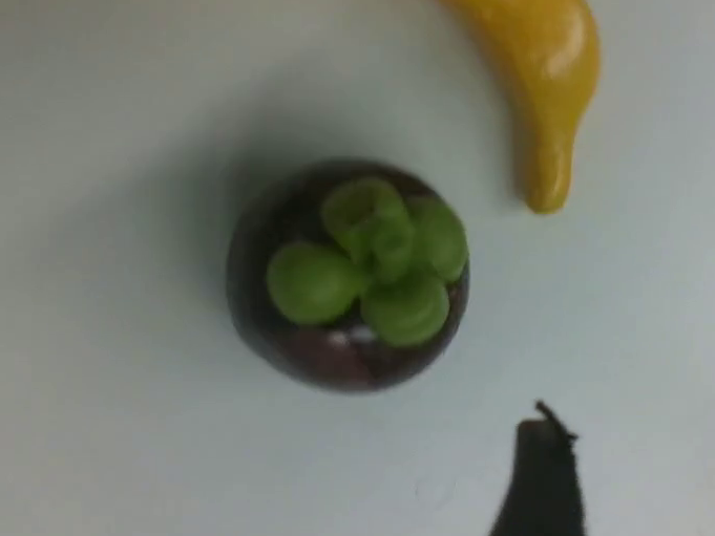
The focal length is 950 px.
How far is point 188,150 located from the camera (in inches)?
10.46

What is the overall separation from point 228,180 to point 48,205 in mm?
47

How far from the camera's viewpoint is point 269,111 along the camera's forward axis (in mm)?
270

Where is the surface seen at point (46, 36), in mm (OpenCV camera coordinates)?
(-82, -62, 260)

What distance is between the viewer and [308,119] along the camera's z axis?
271 mm

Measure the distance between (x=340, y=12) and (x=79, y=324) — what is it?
11.3 cm

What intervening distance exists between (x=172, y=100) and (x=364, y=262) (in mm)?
90

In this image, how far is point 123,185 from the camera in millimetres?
263

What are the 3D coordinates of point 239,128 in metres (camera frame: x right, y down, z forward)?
(-0.033, -0.039, 0.268)

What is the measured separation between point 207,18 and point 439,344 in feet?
0.38

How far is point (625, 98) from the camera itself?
289 millimetres

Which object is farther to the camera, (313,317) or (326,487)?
(326,487)

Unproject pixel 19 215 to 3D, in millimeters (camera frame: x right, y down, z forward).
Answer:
(-88, -14, 258)

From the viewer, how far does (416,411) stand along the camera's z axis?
27.6 centimetres

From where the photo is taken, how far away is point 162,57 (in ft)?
0.87

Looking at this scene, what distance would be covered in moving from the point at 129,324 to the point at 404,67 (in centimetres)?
10.6

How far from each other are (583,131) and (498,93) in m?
0.03

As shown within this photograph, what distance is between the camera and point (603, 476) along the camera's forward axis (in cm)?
9.7

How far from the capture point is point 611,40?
28.8 centimetres

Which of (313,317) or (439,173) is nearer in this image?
(313,317)

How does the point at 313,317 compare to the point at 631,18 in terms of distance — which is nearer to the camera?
the point at 313,317
